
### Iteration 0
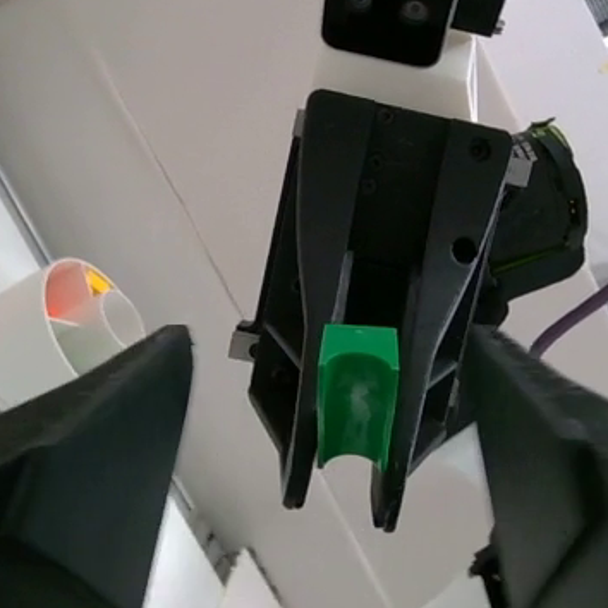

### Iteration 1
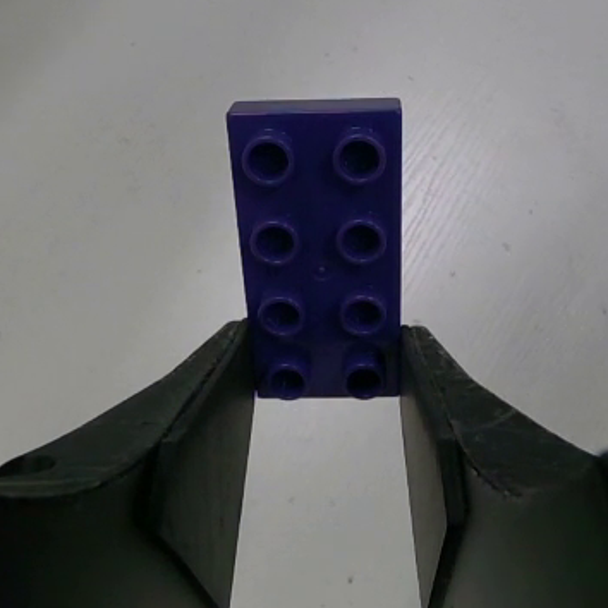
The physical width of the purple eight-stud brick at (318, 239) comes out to 0.030 meters.
